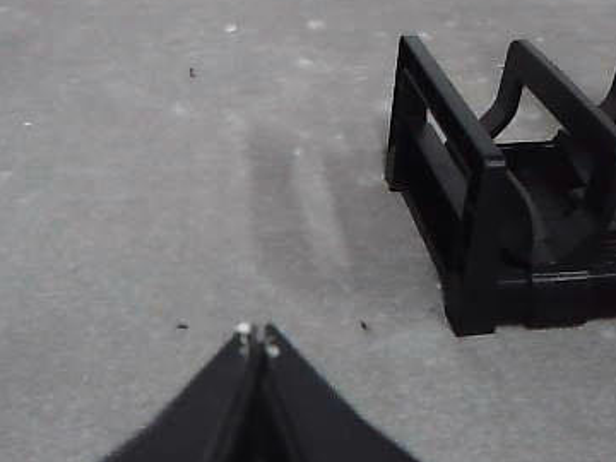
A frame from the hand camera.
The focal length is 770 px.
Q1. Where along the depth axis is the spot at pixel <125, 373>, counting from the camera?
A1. Approx. 29 cm.

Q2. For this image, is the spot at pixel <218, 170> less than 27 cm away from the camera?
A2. No.

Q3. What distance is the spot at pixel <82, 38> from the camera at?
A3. Approx. 55 cm.

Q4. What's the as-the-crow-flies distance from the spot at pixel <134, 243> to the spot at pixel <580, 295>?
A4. Approx. 19 cm.

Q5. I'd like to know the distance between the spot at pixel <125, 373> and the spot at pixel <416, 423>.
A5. Approx. 11 cm.

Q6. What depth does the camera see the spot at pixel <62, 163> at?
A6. Approx. 41 cm.

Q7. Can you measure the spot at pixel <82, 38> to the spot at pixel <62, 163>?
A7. Approx. 18 cm.

